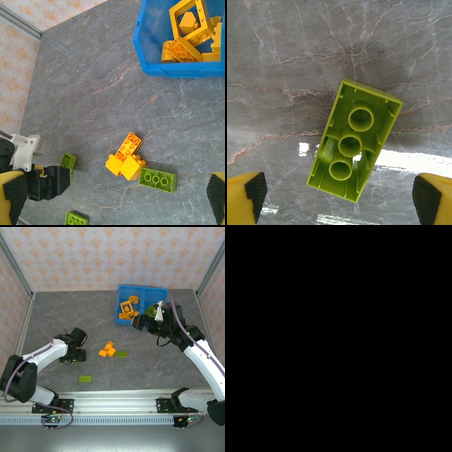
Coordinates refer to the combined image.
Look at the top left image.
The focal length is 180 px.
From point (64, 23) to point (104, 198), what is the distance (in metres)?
0.625

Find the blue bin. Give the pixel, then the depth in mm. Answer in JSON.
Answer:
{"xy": [189, 68], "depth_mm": 307}

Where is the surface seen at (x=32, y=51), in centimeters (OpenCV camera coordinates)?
(-36.1, -27.8, 83.2)

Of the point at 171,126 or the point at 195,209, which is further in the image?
the point at 171,126

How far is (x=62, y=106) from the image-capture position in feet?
1.909

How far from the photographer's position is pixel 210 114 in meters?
0.323

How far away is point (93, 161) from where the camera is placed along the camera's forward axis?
454 millimetres

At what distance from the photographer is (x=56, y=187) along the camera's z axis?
0.383m

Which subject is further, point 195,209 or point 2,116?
point 2,116

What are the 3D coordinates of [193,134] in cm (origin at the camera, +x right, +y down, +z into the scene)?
(14.9, 4.1, 33.1)

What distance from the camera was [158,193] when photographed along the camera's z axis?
343 mm

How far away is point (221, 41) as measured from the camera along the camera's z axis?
24.8 cm

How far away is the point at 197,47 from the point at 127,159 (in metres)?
0.262

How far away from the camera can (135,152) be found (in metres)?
0.382

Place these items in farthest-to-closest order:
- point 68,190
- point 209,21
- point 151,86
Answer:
point 68,190 > point 151,86 > point 209,21

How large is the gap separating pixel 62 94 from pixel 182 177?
43.5 centimetres

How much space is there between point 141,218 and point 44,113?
1.477ft

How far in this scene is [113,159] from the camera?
40.3cm
